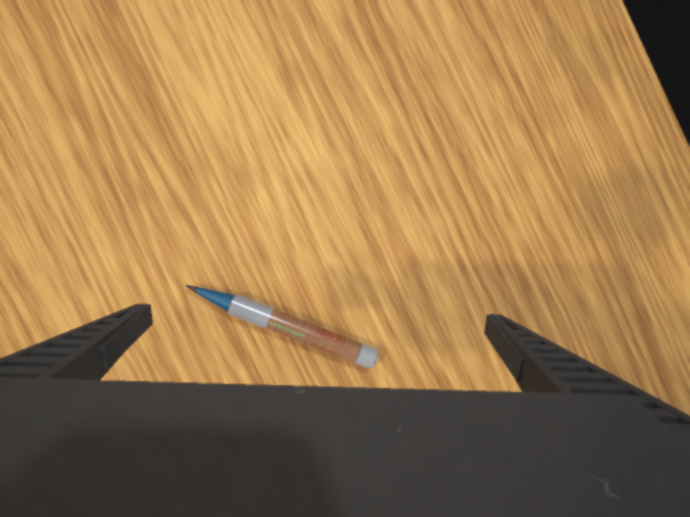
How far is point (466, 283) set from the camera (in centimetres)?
25.9

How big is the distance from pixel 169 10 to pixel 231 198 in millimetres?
116

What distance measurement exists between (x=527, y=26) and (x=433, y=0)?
67 mm

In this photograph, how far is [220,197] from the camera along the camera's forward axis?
238 millimetres

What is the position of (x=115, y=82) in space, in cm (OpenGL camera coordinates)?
(-13.0, 10.0, -23.2)

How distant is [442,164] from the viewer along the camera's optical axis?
260 mm

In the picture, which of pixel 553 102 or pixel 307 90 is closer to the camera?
pixel 307 90

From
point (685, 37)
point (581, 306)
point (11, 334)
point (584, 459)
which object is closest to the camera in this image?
point (584, 459)

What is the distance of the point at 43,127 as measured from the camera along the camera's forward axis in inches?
8.87

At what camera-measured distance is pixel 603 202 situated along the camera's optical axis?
0.907 feet

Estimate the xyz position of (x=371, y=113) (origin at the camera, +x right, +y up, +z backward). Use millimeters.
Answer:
(16, 90, -254)

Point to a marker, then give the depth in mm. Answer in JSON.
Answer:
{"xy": [290, 326], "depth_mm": 228}

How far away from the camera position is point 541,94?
10.76 inches

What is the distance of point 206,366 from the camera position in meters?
0.232

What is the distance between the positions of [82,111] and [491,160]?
244 millimetres

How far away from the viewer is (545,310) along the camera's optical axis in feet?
0.873

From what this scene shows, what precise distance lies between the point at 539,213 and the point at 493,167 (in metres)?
0.043

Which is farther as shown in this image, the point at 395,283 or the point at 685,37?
the point at 685,37
